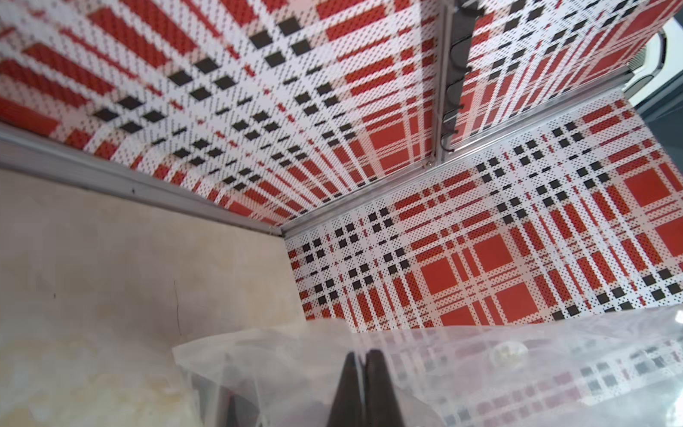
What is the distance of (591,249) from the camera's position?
0.633 m

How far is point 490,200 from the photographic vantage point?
71.2cm

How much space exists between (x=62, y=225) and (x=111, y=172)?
0.103 m

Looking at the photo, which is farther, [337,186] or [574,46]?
[337,186]

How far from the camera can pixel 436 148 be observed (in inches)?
25.40

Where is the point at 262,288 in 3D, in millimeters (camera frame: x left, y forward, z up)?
(153, 586, -137)

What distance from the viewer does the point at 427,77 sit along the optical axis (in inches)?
17.48

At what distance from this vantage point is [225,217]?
0.579 meters

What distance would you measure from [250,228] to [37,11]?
0.459 m

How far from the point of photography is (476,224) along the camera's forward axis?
71.2 cm

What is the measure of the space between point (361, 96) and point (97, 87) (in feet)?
1.043

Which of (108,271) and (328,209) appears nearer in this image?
(108,271)

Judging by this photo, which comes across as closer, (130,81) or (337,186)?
(130,81)

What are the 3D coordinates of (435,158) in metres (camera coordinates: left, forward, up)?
(-0.234, 0.697, 0.130)

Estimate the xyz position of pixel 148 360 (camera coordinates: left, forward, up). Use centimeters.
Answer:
(20.5, 32.9, -14.7)

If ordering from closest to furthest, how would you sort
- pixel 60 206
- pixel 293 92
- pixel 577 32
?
pixel 60 206
pixel 293 92
pixel 577 32

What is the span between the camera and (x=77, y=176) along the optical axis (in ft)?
1.104

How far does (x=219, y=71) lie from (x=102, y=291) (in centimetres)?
24.8

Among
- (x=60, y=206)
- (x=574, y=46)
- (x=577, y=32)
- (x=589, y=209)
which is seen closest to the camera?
(x=60, y=206)

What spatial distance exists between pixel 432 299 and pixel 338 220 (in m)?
0.316

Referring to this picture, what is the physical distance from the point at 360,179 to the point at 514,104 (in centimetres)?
39.3

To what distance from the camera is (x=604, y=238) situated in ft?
2.061

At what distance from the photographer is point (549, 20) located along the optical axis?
0.401 m
